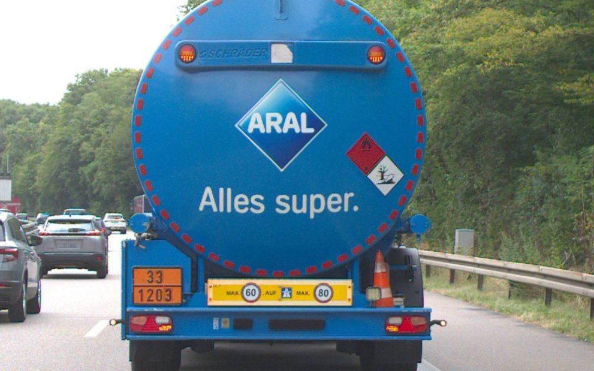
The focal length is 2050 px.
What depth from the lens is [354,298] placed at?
50.7 ft

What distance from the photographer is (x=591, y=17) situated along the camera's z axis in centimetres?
4882

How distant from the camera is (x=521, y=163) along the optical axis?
2169 inches

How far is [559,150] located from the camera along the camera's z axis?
54.8 meters

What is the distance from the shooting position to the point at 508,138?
56.2m

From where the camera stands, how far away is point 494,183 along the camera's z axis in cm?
5751

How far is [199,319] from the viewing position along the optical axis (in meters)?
15.4

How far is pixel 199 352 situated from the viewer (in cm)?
1732

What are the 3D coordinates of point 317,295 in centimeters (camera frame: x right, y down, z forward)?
(16, 82, 1544)

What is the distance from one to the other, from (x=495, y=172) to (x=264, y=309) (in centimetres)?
4316

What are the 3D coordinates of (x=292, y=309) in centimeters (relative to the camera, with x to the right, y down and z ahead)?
(-4, 93, 1549)

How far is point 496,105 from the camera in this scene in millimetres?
56160

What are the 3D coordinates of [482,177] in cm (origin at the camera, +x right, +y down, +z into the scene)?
(538, -22, 5971)

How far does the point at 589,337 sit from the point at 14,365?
8.56m
